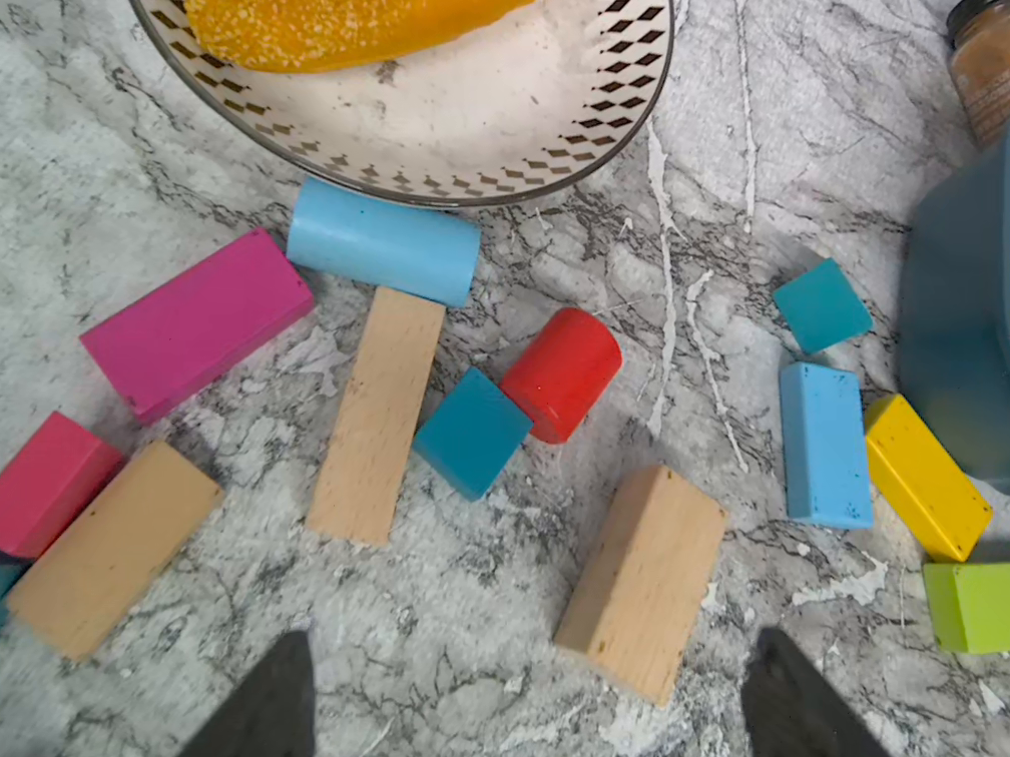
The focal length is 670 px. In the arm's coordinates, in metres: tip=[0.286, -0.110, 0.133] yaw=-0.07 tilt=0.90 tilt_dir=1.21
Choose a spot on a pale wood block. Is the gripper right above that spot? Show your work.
Pale wood block: pixel (641, 583)
Where the gripper would land: (384, 608)
Gap right in the picture ≈ 0.072 m
Gap up in the picture ≈ 0.007 m
Picture right, in the arm's axes = (cos(yaw), sin(yaw)) = (cos(-0.07), sin(-0.07)) = (0.998, -0.070)
Picture up, in the arm's axes = (-sin(yaw), cos(yaw)) = (0.070, 0.998)
Move = gap right * picture right + gap up * picture up = 0.072 * (0.998, -0.070) + 0.007 * (0.070, 0.998) = (0.072, 0.002) m
Goal = tip + move = (0.286, -0.110) + (0.072, 0.002) = (0.358, -0.108) m
Length of the move = sqrt(0.072^2 + 0.002^2) = 0.072 m
Lined up (within 0.02 m)? 0.072 >= 0.02, so no
